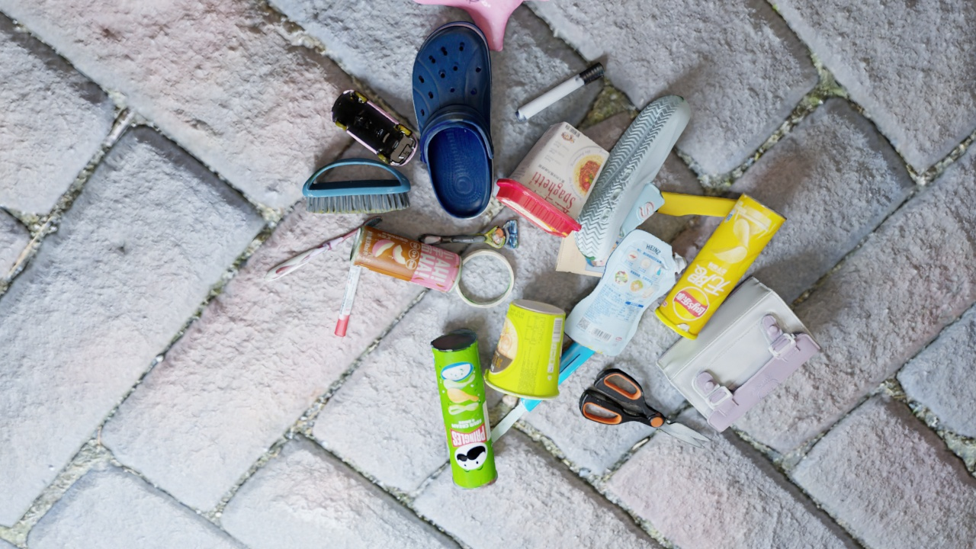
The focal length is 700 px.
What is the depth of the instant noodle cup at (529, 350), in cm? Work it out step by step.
Edges: (523, 299), (523, 398)
True size across the view ≈ 14.1 cm
Size in pixels = 398 - 299 = 99 px
Distance = focal length * true size / size in pixels = 700 * 14.1 / 99 = 99.7 cm
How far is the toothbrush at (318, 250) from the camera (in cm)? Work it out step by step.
Edges: (265, 278), (381, 219)
True size across the view ≈ 18.2 cm
Size in pixels = sqrt((381 - 265)^2 + (278 - 219)^2) = 130 px
Distance = focal length * true size / size in pixels = 700 * 18.2 / 130 = 98.0 cm
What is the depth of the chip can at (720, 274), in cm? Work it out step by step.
Edges: (692, 195), (692, 340)
True size across the view ≈ 20.4 cm
Size in pixels = 340 - 195 = 145 px
Distance = focal length * true size / size in pixels = 700 * 20.4 / 145 = 98.5 cm
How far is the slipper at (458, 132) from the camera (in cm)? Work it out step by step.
Edges: (451, 22), (456, 217)
True size across the view ≈ 25.0 cm
Size in pixels = sqrt((456 - 451)^2 + (217 - 22)^2) = 195 px
Distance = focal length * true size / size in pixels = 700 * 25.0 / 195 = 89.7 cm
